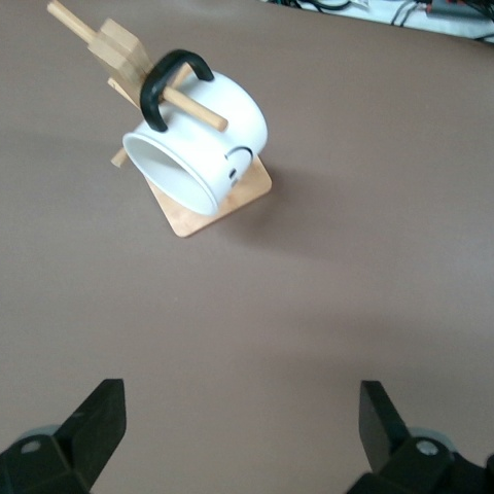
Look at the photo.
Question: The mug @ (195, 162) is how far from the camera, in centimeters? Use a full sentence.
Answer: The mug @ (195, 162) is at a depth of 29.6 centimeters.

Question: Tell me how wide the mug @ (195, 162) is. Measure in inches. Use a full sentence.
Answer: The mug @ (195, 162) measures 3.9 inches across.

